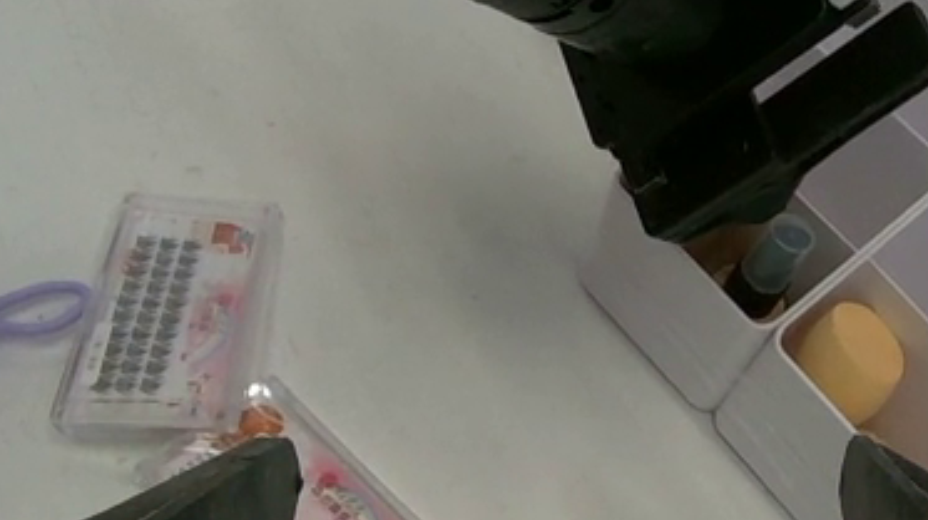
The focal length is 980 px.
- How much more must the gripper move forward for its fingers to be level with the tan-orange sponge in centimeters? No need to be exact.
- Roughly 15 cm.
